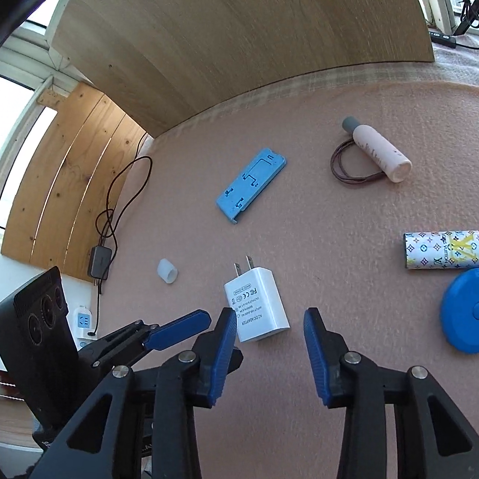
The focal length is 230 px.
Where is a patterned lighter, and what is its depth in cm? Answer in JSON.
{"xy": [451, 245], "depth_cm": 10.3}
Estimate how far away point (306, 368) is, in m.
0.14
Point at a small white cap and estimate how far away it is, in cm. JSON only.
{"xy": [166, 270], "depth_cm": 23.6}
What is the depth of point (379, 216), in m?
0.14
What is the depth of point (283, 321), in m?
0.15
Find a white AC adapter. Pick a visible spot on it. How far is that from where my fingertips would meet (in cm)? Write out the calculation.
Where the fingertips would meet: at (270, 318), depth ≈ 12.9 cm
White AC adapter: at (254, 298), depth ≈ 15.3 cm
Ahead = object depth - fingertip depth = 15.3 - 12.9 = 2.4 cm
Right of the fingertips ≈ -1.1 cm
Down from the fingertips ≈ -0.7 cm
Distance = √(ahead² + right² + down²) = √(2.4² + (-1.1)² + (-0.7)²) = 2.7 cm
